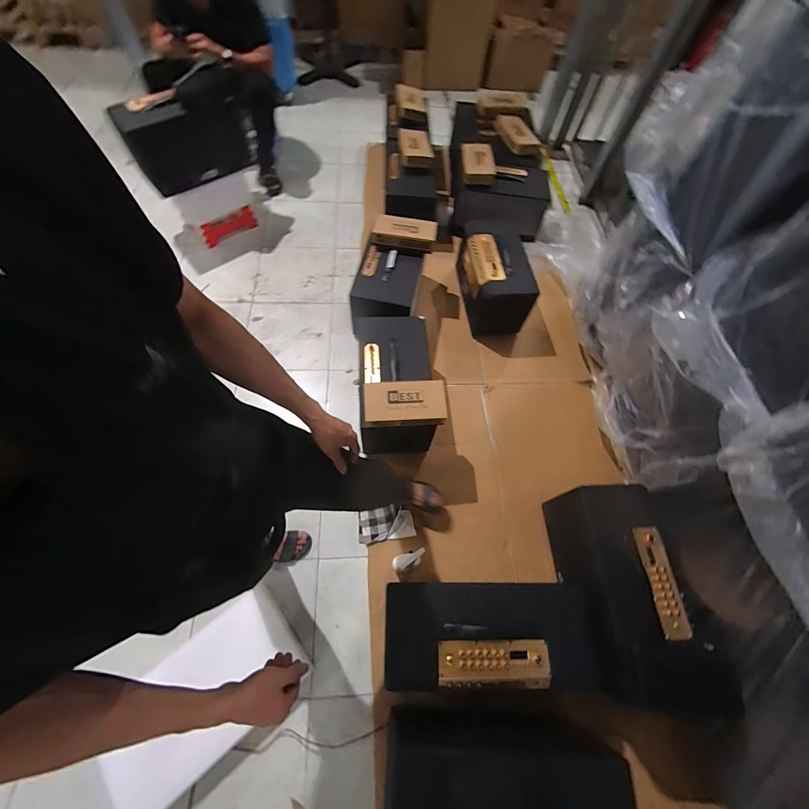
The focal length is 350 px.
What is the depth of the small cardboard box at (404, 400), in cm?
120.3
